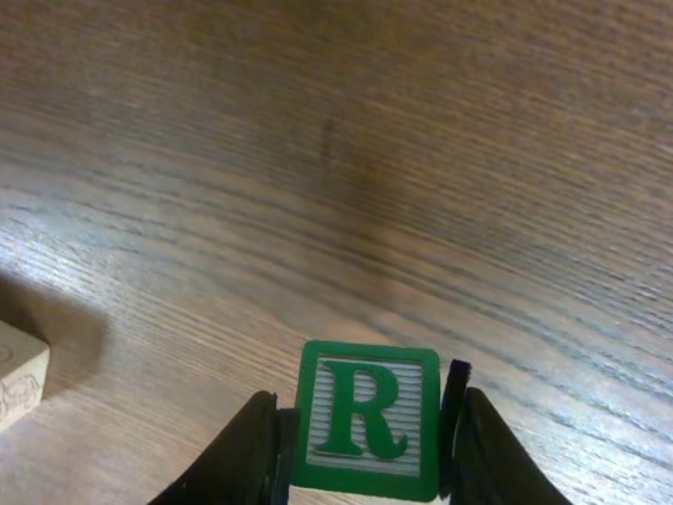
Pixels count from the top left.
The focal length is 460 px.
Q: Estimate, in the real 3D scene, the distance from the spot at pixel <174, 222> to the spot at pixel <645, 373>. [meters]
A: That's roughly 0.149 m.
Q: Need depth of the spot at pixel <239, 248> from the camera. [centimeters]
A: The camera is 14.3 cm from the spot at pixel <239, 248>.
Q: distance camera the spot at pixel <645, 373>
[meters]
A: 0.131 m from the camera.
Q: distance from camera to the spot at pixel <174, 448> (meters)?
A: Roughly 0.173 m from the viewpoint.
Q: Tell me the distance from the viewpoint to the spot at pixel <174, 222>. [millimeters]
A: About 145 mm from the camera.
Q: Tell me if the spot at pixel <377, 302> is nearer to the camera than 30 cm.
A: yes
